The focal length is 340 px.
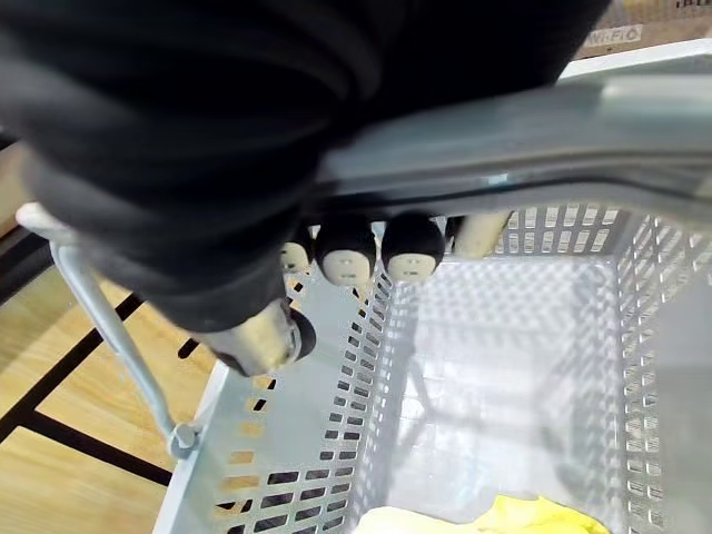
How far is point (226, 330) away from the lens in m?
0.076

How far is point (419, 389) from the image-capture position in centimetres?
33.1

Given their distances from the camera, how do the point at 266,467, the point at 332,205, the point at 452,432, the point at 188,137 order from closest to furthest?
1. the point at 188,137
2. the point at 332,205
3. the point at 266,467
4. the point at 452,432

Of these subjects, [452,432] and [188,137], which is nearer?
[188,137]

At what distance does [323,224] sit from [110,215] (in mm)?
55

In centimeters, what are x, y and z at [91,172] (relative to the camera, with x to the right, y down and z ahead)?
(-3.4, -1.4, 4.5)

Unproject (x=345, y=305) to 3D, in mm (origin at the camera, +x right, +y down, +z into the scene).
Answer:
(-1, 22, 293)

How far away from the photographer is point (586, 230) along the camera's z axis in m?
0.297

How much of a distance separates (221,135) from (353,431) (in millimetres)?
303

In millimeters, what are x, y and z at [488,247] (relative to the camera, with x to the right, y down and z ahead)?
(44, -10, 104)

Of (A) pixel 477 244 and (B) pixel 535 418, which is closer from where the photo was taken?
(A) pixel 477 244

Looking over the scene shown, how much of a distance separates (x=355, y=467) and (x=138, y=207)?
1.053ft

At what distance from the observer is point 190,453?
0.548 feet

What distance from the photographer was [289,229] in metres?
0.067

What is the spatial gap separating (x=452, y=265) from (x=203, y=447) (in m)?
0.294

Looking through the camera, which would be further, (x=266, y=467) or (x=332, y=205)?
(x=266, y=467)

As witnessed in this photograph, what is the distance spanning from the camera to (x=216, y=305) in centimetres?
6.8

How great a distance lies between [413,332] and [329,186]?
0.974ft

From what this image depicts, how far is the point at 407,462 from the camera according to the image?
0.310 m

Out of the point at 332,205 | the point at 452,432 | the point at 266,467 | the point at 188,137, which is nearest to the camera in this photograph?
the point at 188,137

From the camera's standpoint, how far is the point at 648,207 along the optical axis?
2.44 inches

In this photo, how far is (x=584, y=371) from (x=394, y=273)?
0.282 metres

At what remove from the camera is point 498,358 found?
31.9cm
